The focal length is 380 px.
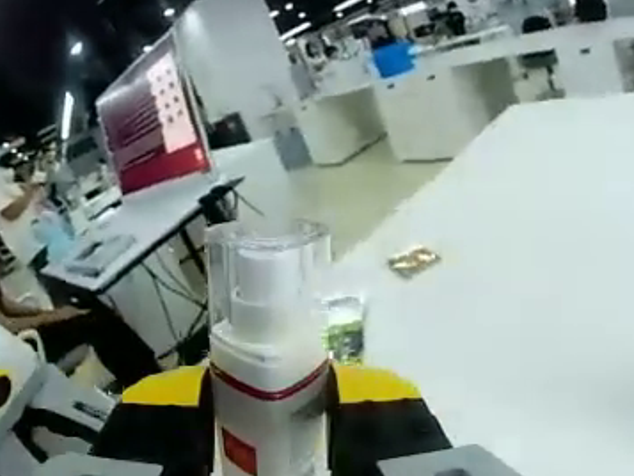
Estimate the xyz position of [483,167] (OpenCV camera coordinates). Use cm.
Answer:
(33.1, -12.9, 67.8)

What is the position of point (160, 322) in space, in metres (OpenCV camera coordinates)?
(-0.754, 0.430, 1.703)

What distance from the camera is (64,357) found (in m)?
1.09

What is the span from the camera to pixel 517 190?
21.64 inches

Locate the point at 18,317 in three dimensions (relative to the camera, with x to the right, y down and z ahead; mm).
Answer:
(-1100, 334, 1063)

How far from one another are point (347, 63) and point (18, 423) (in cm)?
363.9

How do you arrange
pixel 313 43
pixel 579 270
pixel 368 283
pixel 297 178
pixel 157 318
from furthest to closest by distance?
pixel 313 43 → pixel 297 178 → pixel 157 318 → pixel 368 283 → pixel 579 270

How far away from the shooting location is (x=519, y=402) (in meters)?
0.26

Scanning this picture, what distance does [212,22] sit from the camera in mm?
4015

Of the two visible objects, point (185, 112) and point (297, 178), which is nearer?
point (185, 112)

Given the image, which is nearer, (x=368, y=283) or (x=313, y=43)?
(x=368, y=283)

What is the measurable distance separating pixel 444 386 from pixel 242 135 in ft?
14.92

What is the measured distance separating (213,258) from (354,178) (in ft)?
10.40

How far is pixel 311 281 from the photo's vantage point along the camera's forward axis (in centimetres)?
9.1

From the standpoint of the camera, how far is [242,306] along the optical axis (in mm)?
87

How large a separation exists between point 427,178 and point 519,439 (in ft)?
8.32

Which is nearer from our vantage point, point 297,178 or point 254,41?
point 297,178

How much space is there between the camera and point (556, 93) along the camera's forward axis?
107.34 inches

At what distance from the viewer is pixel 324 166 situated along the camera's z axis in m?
3.90

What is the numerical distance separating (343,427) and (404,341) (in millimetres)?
324

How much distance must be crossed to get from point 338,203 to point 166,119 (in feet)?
7.65

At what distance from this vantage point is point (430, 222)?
581 millimetres

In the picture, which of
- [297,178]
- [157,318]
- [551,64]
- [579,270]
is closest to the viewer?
[579,270]
